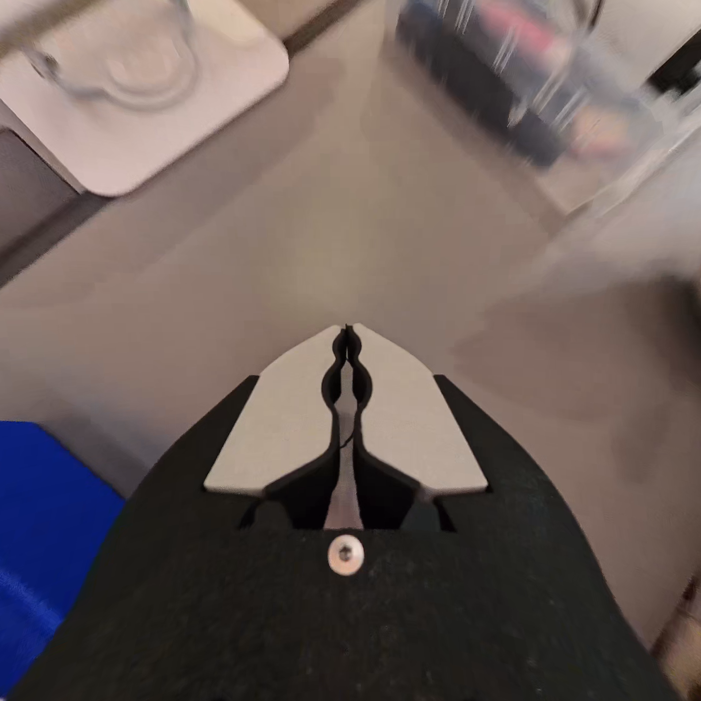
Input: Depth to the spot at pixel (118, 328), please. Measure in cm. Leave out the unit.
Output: 24.1
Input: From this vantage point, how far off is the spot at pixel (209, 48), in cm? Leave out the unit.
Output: 28.1
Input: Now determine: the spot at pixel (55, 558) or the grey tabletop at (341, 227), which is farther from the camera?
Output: grey tabletop at (341, 227)
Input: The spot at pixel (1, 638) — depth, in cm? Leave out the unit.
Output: 20.0
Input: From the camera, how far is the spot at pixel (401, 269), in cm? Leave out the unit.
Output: 26.8
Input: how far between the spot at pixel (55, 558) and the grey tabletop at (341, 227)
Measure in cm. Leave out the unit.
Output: 28.1
